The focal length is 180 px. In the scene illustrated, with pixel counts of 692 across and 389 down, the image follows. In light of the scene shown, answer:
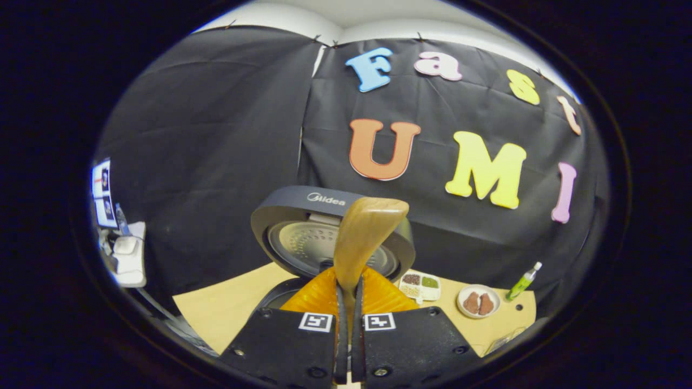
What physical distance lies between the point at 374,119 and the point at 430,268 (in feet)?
2.650

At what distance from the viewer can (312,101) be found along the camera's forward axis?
710 millimetres

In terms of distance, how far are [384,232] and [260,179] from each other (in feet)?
2.776

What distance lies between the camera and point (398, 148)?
67.4 cm

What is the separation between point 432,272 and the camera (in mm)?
663

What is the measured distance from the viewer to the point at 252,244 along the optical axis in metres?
0.915

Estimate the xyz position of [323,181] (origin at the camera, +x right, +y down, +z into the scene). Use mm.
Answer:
(-108, -85, 784)

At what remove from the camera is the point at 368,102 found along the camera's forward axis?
0.676 metres

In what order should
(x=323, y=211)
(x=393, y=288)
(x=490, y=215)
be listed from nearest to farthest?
(x=393, y=288)
(x=323, y=211)
(x=490, y=215)

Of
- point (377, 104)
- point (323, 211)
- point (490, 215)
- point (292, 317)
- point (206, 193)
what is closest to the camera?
point (292, 317)

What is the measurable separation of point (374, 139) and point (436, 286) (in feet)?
2.344

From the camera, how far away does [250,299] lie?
33.2cm

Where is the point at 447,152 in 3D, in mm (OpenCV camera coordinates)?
(411, -214, 597)

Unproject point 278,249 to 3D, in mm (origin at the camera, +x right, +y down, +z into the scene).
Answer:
(-107, 92, 246)

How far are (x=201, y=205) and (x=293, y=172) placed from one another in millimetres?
636

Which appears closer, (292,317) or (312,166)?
(292,317)

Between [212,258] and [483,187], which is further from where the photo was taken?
[212,258]

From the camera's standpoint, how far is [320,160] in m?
0.772

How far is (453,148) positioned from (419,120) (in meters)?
0.197

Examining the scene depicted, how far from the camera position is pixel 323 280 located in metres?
0.114

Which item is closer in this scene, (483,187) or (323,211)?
(323,211)

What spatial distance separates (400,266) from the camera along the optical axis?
0.181 metres

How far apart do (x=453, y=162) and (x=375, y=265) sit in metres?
0.607
